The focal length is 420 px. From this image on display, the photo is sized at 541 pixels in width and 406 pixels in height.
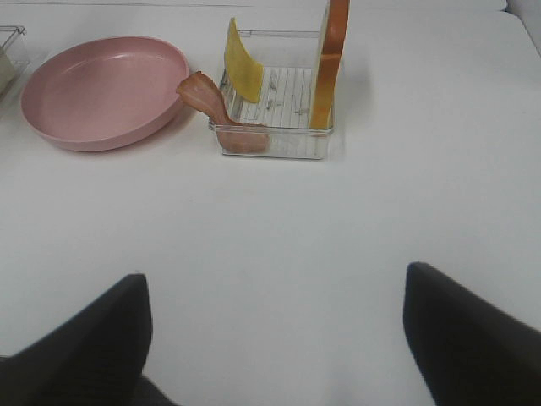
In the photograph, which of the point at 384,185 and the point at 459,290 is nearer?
the point at 459,290

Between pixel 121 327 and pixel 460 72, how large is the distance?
1.879 feet

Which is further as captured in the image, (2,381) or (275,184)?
(275,184)

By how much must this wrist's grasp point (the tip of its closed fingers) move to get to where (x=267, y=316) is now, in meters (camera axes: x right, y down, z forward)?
(-0.003, 0.077, 0.236)

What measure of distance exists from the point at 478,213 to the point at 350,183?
0.13 m

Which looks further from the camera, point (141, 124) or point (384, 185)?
point (141, 124)

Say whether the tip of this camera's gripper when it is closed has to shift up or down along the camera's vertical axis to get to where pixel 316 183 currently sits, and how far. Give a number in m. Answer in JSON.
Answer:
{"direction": "up", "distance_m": 0.036}

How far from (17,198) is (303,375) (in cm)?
34.4

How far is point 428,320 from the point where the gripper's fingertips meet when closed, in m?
0.04

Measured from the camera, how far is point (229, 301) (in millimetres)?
367

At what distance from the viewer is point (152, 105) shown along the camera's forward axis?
0.53 m

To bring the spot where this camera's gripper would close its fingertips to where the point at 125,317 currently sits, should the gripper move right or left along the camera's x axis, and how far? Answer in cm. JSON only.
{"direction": "left", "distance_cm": 3.5}

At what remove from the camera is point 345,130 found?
1.636ft

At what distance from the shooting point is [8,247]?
41.1 cm

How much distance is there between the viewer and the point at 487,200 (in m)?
0.43

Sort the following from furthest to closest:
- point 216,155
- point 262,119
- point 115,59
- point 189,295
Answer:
point 115,59 > point 262,119 > point 216,155 > point 189,295

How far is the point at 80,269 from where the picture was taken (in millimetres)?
393

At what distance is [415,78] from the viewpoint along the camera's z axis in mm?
556

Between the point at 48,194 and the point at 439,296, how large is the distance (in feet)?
1.47

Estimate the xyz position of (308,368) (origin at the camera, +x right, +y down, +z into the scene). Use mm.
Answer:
(29, 140, 329)

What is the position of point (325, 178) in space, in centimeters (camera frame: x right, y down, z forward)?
(5.9, -0.9, 45.2)

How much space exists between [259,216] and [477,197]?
8.67 inches

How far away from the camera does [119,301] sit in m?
0.10

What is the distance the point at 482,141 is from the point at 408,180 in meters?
0.11

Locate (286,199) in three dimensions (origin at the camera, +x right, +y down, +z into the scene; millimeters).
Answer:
(15, 12, 436)

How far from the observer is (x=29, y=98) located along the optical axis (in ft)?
1.70

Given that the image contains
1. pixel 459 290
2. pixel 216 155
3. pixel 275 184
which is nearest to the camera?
pixel 459 290
